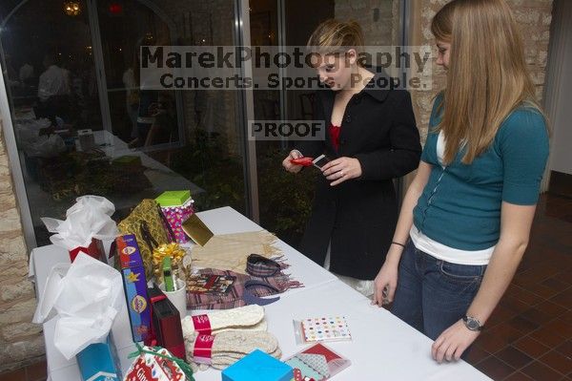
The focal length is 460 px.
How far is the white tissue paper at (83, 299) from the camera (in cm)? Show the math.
Edge pixels: (109, 265), (66, 359)
Actual span ≈ 23.7 cm
Span in the image = √((109 - 66)² + (359 - 265)²) = 103 px
Distance = focal length · actual span / span in the image = 460 · 23.7 / 103 = 105.8 cm
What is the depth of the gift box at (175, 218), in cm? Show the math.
Edge pixels: (164, 191), (188, 240)
Actual span ≈ 22.9 cm
Span in the image = √((188 - 164)² + (240 - 191)²) = 55 px
Distance = focal length · actual span / span in the image = 460 · 22.9 / 55 = 191.5 cm
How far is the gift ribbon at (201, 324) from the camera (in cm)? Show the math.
Edge pixels: (200, 314), (204, 334)
Actual span ≈ 5.4 cm
Span in the image = √((204 - 200)² + (334 - 314)²) = 20 px
Distance = focal length · actual span / span in the image = 460 · 5.4 / 20 = 124.2 cm
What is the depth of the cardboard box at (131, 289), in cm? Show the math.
Edge pixels: (125, 234), (147, 345)
Actual span ≈ 29.8 cm
Span in the image = √((147 - 125)² + (345 - 234)²) = 113 px
Distance = focal length · actual span / span in the image = 460 · 29.8 / 113 = 121.3 cm
